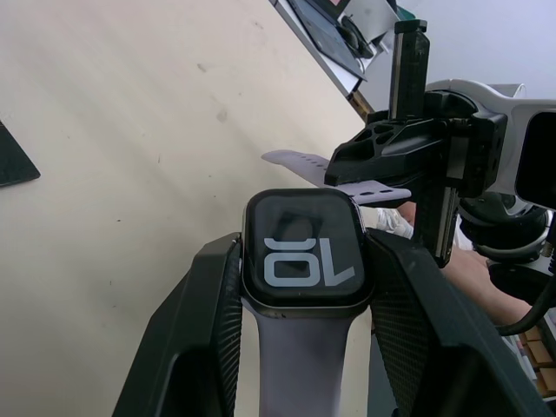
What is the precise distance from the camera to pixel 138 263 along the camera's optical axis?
0.160 m

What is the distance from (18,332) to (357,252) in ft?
0.377

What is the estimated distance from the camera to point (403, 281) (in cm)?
6.9

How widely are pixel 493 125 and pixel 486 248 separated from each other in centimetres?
20.2

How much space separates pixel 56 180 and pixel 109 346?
0.077 metres

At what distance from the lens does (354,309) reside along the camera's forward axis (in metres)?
0.083

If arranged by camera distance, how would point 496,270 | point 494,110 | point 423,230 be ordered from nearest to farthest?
point 494,110 < point 423,230 < point 496,270

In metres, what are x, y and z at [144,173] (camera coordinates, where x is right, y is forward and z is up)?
(-0.072, 0.190, 0.019)

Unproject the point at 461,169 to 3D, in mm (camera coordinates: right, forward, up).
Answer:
(86, 154, 17)

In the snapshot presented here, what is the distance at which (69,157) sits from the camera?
16.2 centimetres

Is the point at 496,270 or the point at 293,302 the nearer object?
the point at 293,302

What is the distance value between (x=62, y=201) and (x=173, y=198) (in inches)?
2.31

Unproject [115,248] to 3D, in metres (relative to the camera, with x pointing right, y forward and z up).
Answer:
(-0.072, 0.155, -0.019)

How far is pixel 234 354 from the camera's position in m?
0.079

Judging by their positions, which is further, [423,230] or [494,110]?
[423,230]

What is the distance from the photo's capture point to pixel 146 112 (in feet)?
0.711

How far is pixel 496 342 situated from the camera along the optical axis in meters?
0.056

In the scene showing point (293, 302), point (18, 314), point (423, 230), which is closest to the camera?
point (293, 302)

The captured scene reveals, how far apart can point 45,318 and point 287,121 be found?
30.0 centimetres

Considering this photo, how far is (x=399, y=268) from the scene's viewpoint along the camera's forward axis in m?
0.073

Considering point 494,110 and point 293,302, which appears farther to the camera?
point 494,110

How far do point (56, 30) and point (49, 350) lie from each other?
0.585 ft

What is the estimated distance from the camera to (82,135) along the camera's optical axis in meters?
0.173
